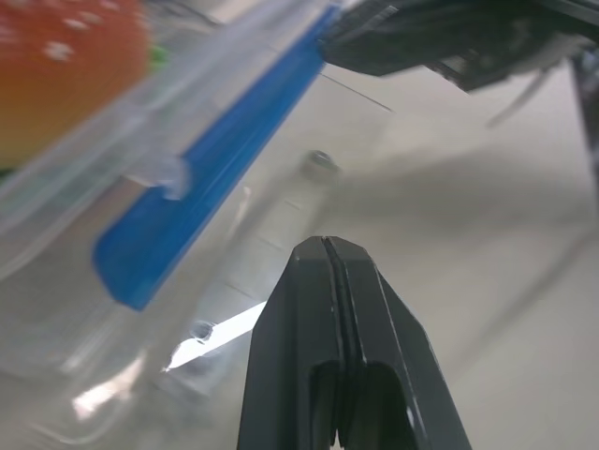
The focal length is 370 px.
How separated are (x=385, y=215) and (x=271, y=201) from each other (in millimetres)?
56

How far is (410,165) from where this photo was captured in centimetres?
20.9

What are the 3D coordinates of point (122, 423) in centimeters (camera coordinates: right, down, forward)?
(-5.3, 5.8, 10.8)

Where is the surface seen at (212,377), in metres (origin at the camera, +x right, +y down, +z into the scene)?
(-0.029, 0.050, 0.121)

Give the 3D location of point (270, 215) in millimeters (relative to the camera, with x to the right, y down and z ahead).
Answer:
(-13, -5, 165)

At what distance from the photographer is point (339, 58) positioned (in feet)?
0.540

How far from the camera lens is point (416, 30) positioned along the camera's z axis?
0.137 metres

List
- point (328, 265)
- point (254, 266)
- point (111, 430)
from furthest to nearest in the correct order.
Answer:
point (254, 266) > point (111, 430) > point (328, 265)

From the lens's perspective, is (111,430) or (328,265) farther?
(111,430)

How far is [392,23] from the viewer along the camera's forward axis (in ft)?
0.457

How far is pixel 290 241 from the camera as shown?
16.1cm

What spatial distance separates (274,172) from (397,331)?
12.8 cm

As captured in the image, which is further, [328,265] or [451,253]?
[451,253]

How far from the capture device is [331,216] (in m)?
0.174

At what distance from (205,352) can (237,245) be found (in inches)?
1.76

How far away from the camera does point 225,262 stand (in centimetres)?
14.6

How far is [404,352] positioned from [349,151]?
0.507 ft

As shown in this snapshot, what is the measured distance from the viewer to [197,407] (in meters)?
0.115

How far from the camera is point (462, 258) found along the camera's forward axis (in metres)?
0.176

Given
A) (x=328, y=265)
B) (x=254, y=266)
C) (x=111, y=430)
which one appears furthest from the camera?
(x=254, y=266)

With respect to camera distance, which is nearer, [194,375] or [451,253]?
[194,375]

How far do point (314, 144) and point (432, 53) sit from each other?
75mm

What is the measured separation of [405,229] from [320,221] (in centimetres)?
4.3
